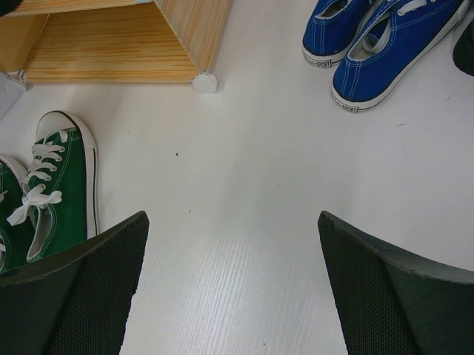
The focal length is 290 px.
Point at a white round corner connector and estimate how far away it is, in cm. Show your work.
Location: (204, 83)
Opposite edges: (192, 83), (217, 83)
Size in the image = 217 − 192 = 25 px
Physical size ≈ 3.7 cm
Distance = focal length × physical size / size in the image = 290 × 3.7 / 25 = 42.9 cm
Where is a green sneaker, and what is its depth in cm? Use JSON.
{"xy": [60, 188], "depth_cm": 39.3}
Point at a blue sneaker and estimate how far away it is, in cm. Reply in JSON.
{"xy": [404, 29], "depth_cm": 32.5}
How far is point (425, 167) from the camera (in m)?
0.323
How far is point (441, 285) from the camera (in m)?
0.060
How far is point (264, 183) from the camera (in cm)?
36.9
